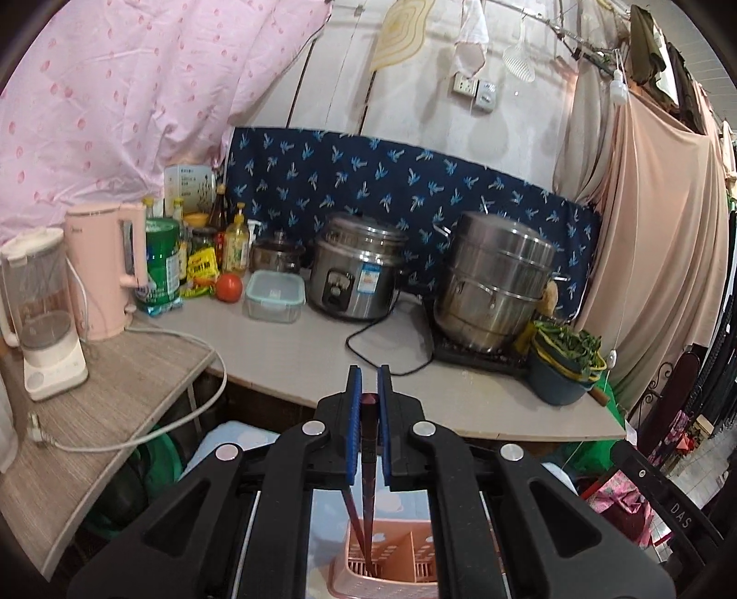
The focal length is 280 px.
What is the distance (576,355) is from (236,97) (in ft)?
4.07

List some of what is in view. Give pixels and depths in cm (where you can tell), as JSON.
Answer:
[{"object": "pink kettle", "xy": [106, 272]}, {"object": "pink perforated basket", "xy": [406, 564]}, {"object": "blender", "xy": [44, 317]}, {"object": "steel steamer pot", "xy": [498, 281], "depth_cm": 59.3}, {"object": "rice cooker", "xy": [354, 272], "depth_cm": 68.7}, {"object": "lidded food box", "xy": [274, 295], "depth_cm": 64.8}]

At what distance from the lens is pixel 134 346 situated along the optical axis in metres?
0.38

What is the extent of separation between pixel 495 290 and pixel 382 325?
0.33 m

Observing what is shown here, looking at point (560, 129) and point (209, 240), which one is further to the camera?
point (560, 129)

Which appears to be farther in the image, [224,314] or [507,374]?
[507,374]

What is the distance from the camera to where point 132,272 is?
0.40 meters

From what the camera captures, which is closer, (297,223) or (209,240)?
(209,240)

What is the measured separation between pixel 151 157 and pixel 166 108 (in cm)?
14.9

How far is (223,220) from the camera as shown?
0.81 metres

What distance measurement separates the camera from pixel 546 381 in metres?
0.58

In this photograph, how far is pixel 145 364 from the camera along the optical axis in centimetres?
35.9

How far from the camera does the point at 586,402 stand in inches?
24.10

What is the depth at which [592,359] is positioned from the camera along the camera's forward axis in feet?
1.76

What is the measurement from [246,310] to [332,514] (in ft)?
1.74

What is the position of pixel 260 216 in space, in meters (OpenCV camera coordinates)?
(-0.409, -0.309, 0.980)

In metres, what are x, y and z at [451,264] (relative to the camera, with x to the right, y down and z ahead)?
(0.203, -0.085, 0.681)

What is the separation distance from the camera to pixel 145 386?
31.7 centimetres
